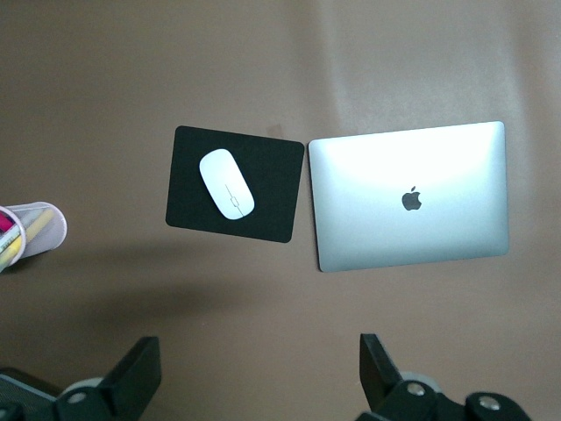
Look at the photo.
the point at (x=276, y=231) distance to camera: 55cm.
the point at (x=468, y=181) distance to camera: 53cm.
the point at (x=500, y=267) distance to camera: 54cm.
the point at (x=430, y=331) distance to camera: 56cm.
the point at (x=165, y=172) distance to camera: 54cm.
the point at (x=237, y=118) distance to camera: 53cm.
